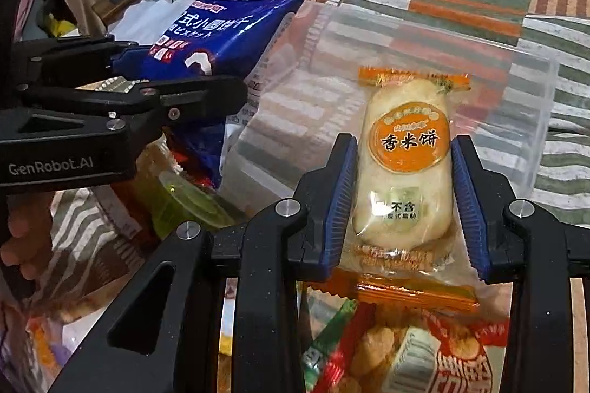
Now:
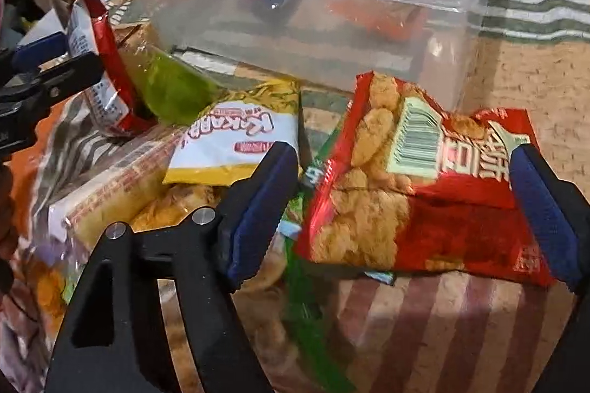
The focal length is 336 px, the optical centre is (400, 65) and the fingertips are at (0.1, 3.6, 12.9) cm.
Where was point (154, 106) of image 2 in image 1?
[161, 233]
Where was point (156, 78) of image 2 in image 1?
[166, 210]
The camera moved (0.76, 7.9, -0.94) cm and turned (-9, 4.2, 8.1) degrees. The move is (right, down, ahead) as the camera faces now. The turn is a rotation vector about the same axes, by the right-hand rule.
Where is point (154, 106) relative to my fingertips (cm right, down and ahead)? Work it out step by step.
Match in image 1: (161, 233)
Lens distortion: too large to triangulate
Depth ≈ 17.0 cm
Right of the camera ≈ -15.7 cm
Down from the camera ≈ 2.6 cm
From the fingertips = (right, down, depth) - fingertips = (-15.7, 2.6, 17.0) - (0.1, 3.6, 12.9) = (-15.8, -1.0, 4.1) cm
Between the fingers? no
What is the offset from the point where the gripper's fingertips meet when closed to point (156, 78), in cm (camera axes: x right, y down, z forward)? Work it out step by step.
Match in image 1: (166, 210)
Lens distortion: too large to triangulate
Depth ≈ 17.0 cm
Right of the camera ≈ -15.4 cm
Down from the camera ≈ 0.8 cm
From the fingertips = (right, down, depth) - fingertips = (-15.4, 0.8, 17.0) - (0.1, 3.6, 12.9) = (-15.5, -2.8, 4.1) cm
Between the fingers? no
